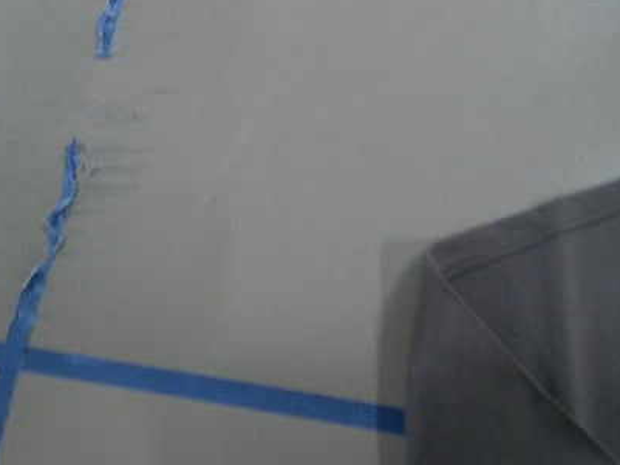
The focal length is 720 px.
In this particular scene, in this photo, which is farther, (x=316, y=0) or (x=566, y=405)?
(x=316, y=0)

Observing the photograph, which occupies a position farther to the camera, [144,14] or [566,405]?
[144,14]

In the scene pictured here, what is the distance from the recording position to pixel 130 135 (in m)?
0.326

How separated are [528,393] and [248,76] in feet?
0.607

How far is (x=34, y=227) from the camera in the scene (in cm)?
30.9

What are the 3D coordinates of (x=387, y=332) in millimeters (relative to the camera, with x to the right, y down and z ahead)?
(32, 41, 301)

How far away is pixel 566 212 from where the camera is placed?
322 millimetres

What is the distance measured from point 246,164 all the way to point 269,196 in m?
0.019

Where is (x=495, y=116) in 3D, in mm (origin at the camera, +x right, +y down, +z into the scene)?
(85, -54, 338)

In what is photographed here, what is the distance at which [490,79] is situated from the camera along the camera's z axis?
0.344m

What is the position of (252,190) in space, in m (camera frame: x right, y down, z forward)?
(-0.026, -0.019, 0.320)

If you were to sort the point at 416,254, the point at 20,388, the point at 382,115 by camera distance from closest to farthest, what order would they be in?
the point at 20,388 < the point at 416,254 < the point at 382,115

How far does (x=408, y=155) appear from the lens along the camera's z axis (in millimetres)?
329

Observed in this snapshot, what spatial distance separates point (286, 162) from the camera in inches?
12.79

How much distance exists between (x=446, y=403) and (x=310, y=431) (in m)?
0.055

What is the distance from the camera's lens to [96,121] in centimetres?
32.7

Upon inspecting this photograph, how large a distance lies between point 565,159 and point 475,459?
5.46 inches

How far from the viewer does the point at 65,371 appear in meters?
0.289

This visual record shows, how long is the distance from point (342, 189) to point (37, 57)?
161 millimetres

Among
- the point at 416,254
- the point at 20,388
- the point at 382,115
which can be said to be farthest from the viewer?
the point at 382,115

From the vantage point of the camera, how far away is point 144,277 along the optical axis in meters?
0.304

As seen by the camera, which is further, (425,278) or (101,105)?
(101,105)

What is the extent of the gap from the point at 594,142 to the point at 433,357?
12.6cm
